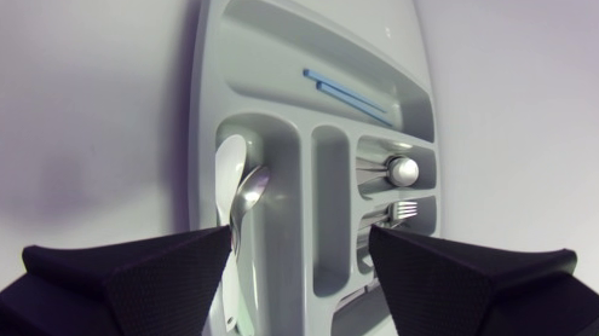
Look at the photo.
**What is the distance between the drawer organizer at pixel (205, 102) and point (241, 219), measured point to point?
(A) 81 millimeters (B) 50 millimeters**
A

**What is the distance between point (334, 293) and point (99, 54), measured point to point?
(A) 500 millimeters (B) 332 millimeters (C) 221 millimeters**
C

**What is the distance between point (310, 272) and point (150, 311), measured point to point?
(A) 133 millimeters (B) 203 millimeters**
A

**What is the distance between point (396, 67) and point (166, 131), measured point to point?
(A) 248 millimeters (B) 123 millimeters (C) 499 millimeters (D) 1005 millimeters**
A

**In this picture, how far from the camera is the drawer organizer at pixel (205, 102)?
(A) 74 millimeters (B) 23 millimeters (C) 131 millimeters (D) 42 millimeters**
C

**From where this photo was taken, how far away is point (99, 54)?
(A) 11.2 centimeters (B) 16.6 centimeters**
A

